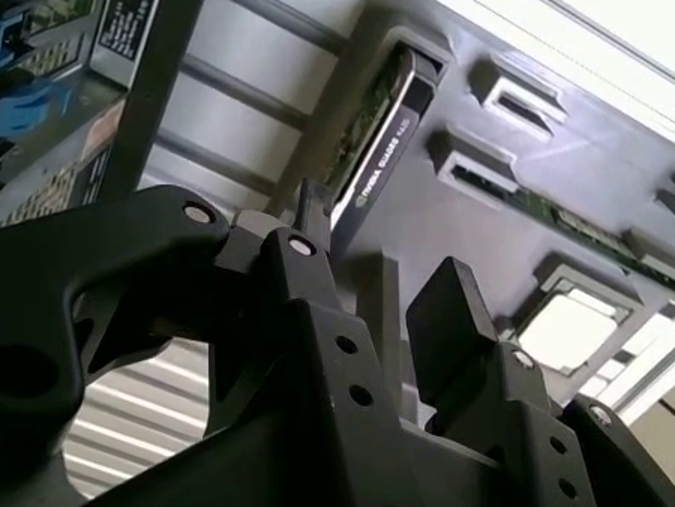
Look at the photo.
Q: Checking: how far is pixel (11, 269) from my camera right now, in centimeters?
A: Roughly 7.7 centimeters from the viewpoint.
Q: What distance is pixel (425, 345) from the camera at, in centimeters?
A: Approximately 14.4 centimeters.
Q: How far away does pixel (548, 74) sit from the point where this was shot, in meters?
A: Its depth is about 0.262 meters.
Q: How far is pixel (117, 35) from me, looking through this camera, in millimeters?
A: Estimated at 248 millimeters.
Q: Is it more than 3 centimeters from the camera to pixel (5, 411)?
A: yep
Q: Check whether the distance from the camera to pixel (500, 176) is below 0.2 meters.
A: nope
